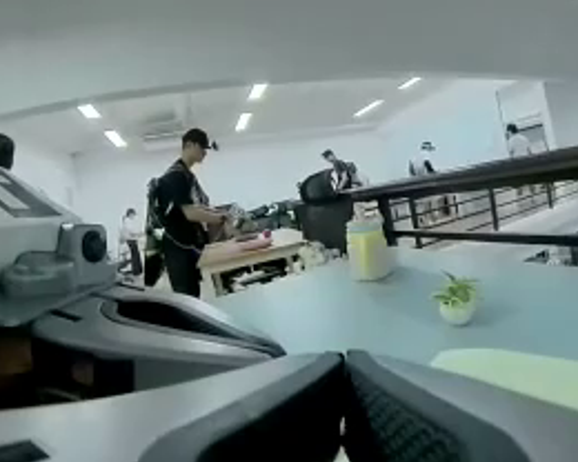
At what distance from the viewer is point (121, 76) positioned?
259.2cm

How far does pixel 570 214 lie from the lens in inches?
141.21

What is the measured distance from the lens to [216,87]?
2886mm

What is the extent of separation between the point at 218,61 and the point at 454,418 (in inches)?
124.71

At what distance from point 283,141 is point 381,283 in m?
5.566

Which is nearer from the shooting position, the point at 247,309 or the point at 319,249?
the point at 247,309

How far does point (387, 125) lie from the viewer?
5.909 metres

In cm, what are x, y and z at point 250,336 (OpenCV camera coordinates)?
(-2.0, 5.2, 16.6)

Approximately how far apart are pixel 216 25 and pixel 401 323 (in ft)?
9.873

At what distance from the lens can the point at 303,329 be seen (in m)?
0.728

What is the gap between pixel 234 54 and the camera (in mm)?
2771

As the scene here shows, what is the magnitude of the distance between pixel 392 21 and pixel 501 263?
126.86 inches

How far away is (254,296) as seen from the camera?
108.3 centimetres

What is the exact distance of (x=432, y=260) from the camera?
0.979m

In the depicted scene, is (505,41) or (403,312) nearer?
(403,312)

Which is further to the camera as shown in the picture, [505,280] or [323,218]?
[323,218]

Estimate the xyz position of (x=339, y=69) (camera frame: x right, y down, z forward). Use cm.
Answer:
(45.5, -157.5, 300.7)

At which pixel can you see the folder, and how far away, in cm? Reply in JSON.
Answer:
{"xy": [576, 389], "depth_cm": 24.7}
